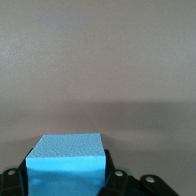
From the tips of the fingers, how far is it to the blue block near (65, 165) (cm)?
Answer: approx 4.3 centimetres
